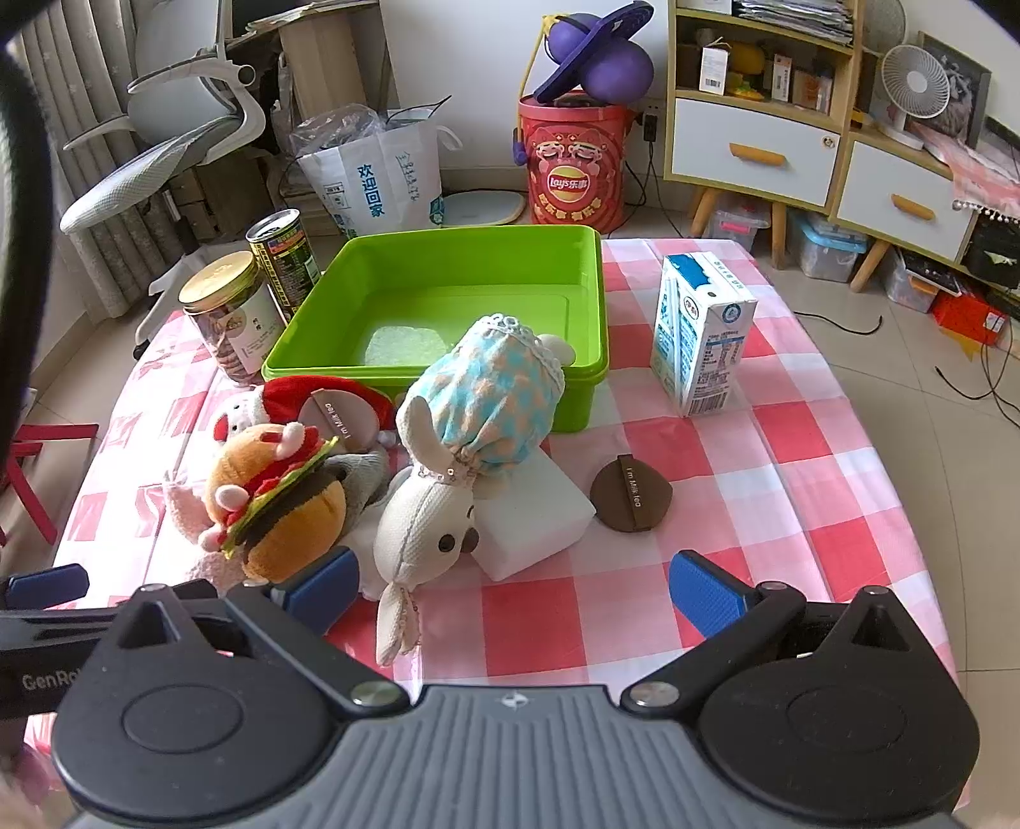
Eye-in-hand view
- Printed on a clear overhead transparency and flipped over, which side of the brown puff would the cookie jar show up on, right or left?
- Right
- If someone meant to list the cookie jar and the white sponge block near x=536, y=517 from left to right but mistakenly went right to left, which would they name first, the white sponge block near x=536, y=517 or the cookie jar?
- The white sponge block
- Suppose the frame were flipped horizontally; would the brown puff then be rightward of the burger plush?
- No
